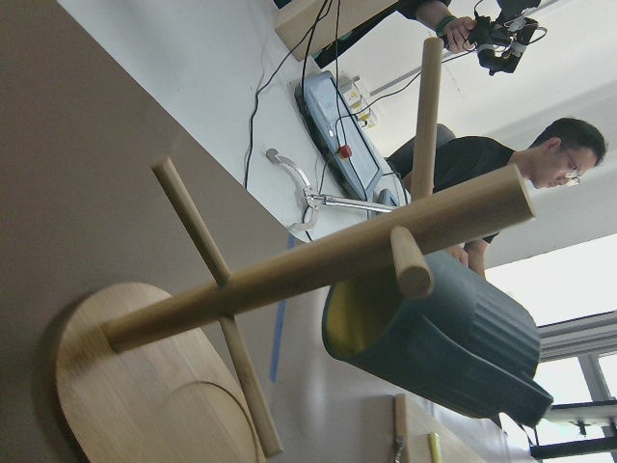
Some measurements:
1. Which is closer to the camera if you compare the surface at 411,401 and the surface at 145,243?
surface at 145,243
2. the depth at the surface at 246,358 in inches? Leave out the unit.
9.8
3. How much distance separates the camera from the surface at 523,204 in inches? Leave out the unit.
7.1
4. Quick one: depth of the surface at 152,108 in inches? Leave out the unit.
17.5
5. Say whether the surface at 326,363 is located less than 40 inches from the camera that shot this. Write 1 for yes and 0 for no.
1
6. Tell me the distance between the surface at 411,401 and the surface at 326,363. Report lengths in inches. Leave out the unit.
8.0
